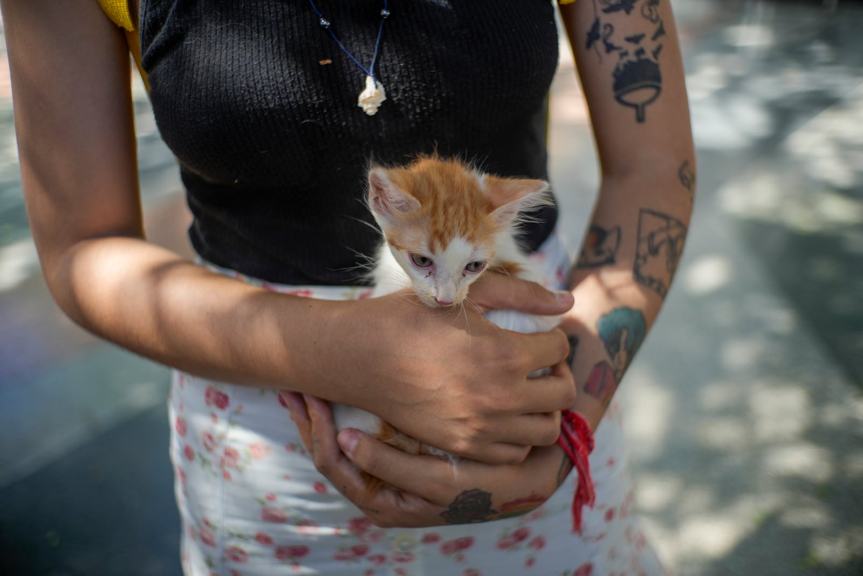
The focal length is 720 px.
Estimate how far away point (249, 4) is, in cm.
46.1
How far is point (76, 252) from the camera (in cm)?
47.6
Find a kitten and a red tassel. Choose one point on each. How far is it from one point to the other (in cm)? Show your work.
Kitten: at (446, 252), depth ~ 46.9 cm
Red tassel: at (578, 456), depth ~ 47.6 cm
Difference across the image ~ 16.0 cm
Depth difference = 47.6 - 46.9 = 0.7 cm
Straight-line distance = sqrt(difference across the image**2 + depth difference**2) = sqrt(16.0**2 + 0.7**2) = 16.0 cm
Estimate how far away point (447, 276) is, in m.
0.46
